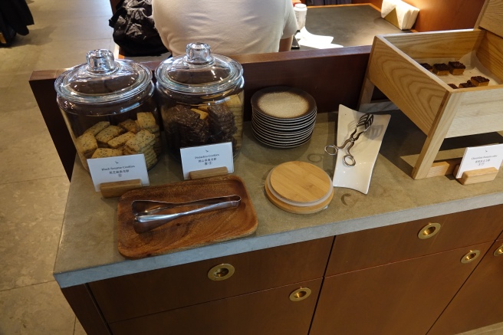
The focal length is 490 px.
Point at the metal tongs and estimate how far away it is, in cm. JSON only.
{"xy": [160, 219], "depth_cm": 92.4}
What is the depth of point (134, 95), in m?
0.949
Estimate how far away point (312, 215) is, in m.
0.971
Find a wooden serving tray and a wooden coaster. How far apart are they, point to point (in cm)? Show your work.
Wooden serving tray: pixel (188, 224), depth ≈ 93.1 cm
Wooden coaster: pixel (300, 182), depth ≈ 100.6 cm
Offset across the image ≈ 23.4 cm
Depth offset = 100.6 - 93.1 = 7.5 cm
Straight-line distance = √(offset across the image² + depth offset²) = √(23.4² + 7.5²) = 24.6 cm
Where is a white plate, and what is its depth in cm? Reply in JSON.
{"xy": [358, 150], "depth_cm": 110.3}
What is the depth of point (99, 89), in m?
0.929
